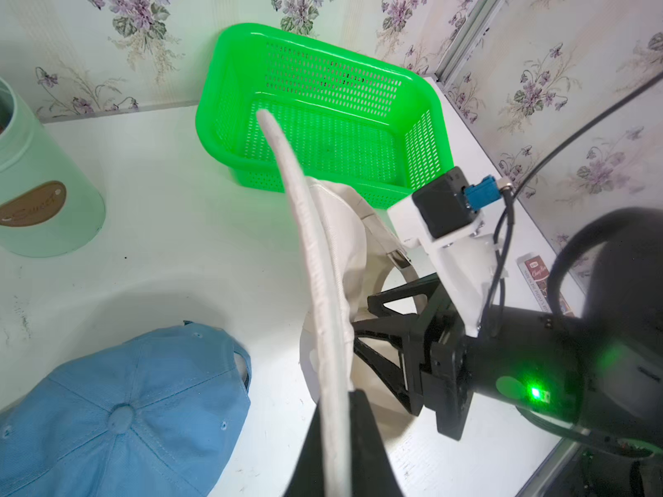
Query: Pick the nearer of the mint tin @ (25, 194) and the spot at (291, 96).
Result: the mint tin @ (25, 194)
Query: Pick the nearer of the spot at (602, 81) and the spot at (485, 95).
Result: the spot at (602, 81)
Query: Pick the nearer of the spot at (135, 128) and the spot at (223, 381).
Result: the spot at (223, 381)
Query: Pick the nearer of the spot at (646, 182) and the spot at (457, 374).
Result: the spot at (457, 374)
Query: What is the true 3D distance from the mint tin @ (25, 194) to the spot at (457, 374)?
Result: 38.5 cm
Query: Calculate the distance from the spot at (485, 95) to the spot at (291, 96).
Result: 49.7 cm
